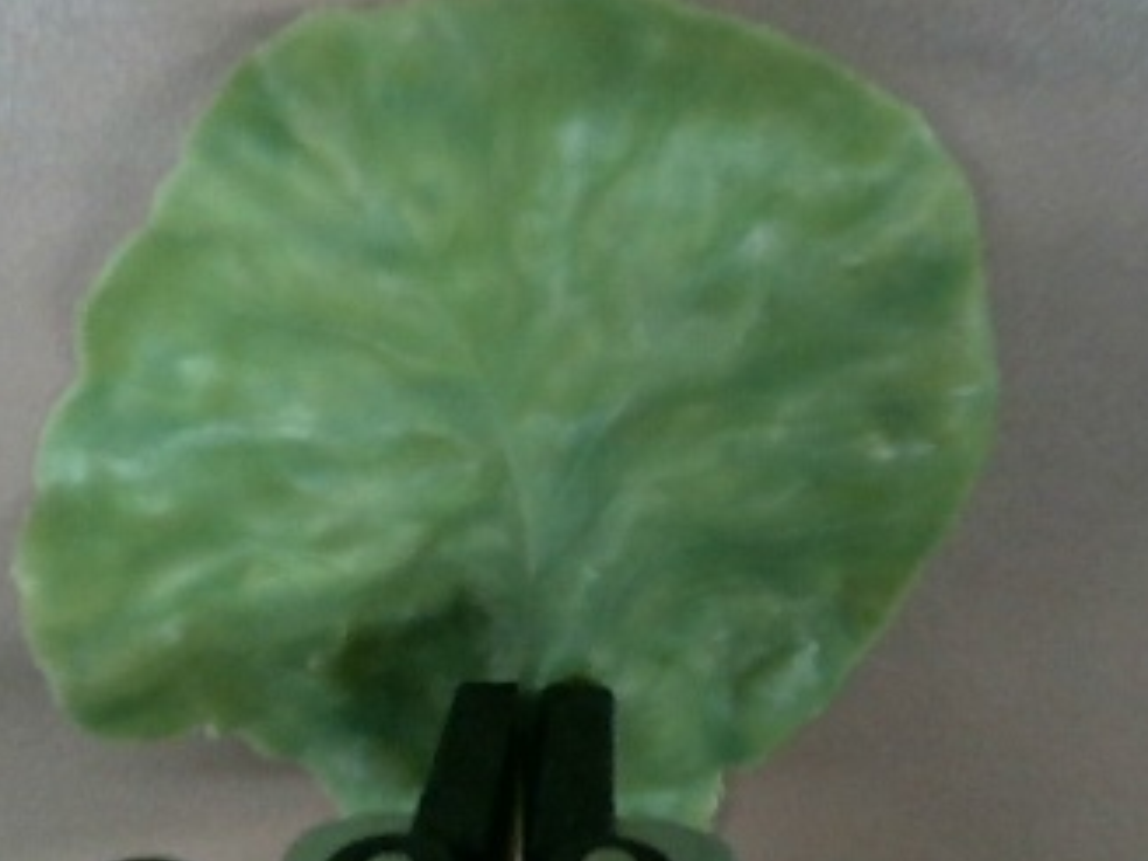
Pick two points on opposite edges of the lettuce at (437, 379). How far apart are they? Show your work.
Actual span ~ 10.2 cm
Opposite edges: (103, 277), (944, 534)
Apparent span = sqrt((944 - 103)**2 + (534 - 277)**2) = 879 px
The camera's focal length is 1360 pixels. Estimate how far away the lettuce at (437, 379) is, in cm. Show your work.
Depth = focal length * actual span / apparent span = 1360 * 10.2 / 879 = 15.8 cm
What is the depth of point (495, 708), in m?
0.151
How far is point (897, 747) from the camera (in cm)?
18.0
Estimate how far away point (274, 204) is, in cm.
14.8
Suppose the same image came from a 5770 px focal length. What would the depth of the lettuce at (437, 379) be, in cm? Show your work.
Depth = focal length * actual span / apparent span = 5770 * 10.2 / 879 = 67.0 cm
